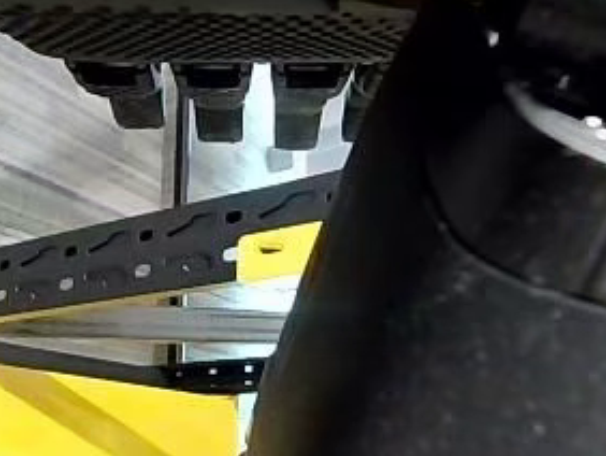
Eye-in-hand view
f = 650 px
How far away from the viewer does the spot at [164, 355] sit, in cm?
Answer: 89.6
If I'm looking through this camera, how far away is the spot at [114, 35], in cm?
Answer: 8.1
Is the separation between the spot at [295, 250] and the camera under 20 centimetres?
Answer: No.
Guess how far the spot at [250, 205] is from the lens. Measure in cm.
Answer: 32.7
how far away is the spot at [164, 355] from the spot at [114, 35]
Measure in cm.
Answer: 85.5
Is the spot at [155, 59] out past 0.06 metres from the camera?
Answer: Yes.
